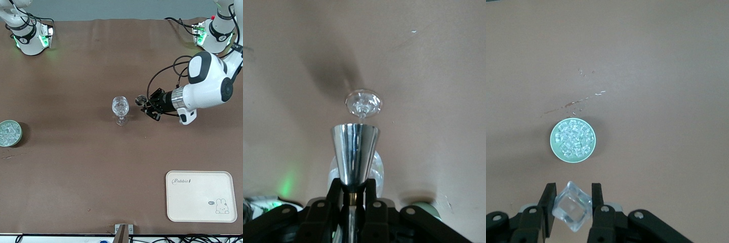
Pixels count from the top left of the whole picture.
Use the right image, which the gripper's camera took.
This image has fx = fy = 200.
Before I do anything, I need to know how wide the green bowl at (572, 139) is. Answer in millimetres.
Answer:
135 millimetres
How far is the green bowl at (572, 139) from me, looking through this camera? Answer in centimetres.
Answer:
59.1 centimetres
